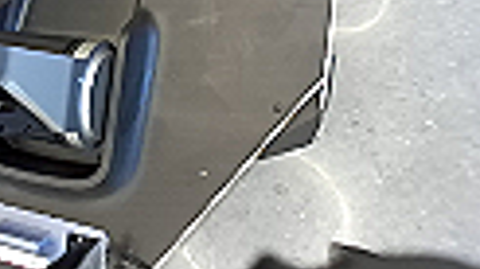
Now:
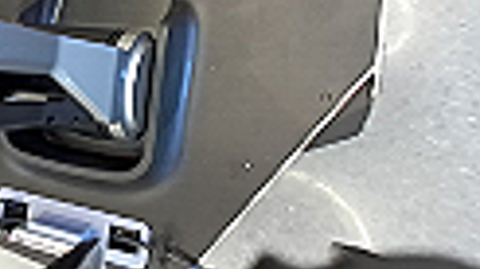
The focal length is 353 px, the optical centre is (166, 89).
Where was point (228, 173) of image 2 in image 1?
[184, 181]
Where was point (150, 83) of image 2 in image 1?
[108, 93]
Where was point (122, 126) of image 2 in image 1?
[79, 135]
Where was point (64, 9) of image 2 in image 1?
[29, 15]
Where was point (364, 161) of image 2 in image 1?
[325, 167]
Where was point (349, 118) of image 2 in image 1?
[300, 128]
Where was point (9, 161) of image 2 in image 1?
out of view
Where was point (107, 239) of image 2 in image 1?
[64, 247]
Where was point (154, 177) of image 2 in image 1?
[111, 185]
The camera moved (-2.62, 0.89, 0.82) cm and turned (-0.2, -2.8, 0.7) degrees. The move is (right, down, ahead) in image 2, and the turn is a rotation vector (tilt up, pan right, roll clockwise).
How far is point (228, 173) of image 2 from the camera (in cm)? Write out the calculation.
Same point in image 1: (184, 181)
Lens distortion: small
Corrected for the turn = (184, 181) rotated by (0.2, 2.8, -0.7) degrees = (202, 180)
Parallax in x = 202 - 228 = -26 px
Pixels from centre = 202 - 166 = 36 px
Depth = (focal length * move right - pixels from centre * move ahead) / parallax = (353 * (-2.62) - 36 * 0.82) / (-26) = (-924.86 - 29.52) / (-26) = -954.38 / (-26) = 36.7 cm
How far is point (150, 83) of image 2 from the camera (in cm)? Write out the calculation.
Same point in image 1: (108, 93)
Lens distortion: small
Corrected for the turn = (108, 93) rotated by (0.2, 2.8, -0.7) degrees = (126, 92)
Parallax in x = 126 - 150 = -24 px
Pixels from centre = 126 - 166 = -40 px
Depth = (focal length * move right - pixels from centre * move ahead) / parallax = (353 * (-2.62) - (-40) * 0.82) / (-24) = (-924.86 - (-32.8)) / (-24) = -892.06 / (-24) = 37.2 cm
